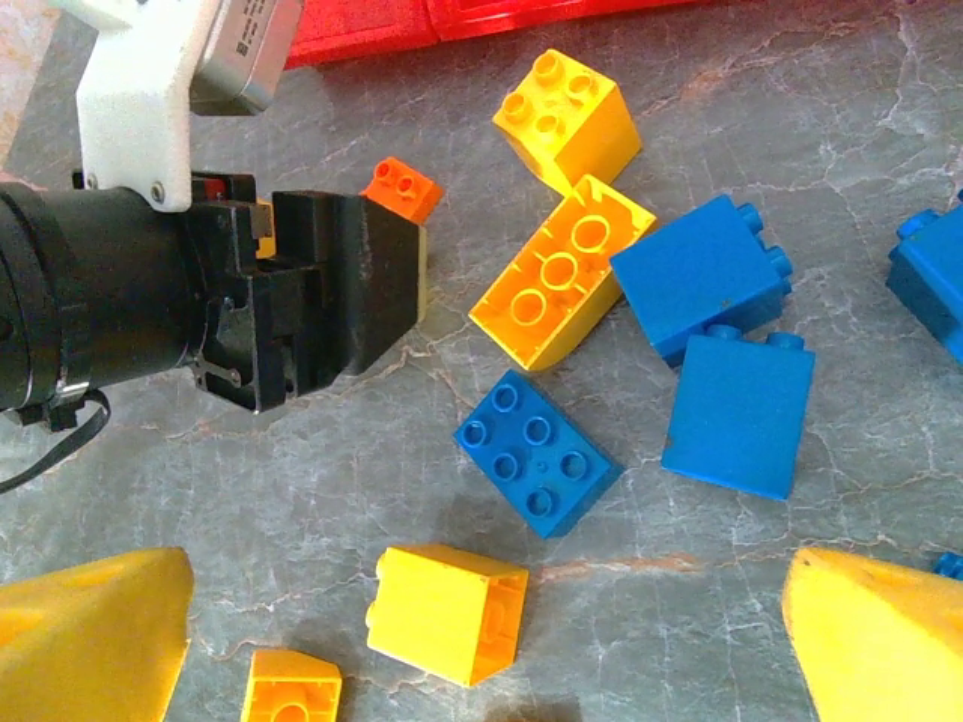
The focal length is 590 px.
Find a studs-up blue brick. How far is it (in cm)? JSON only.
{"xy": [540, 453], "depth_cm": 18.9}
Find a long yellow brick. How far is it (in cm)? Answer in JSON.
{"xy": [560, 274], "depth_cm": 20.4}
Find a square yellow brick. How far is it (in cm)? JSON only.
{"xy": [565, 113], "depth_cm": 19.2}
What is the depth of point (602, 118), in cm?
19.2
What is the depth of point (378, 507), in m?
0.235
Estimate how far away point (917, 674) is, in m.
0.067
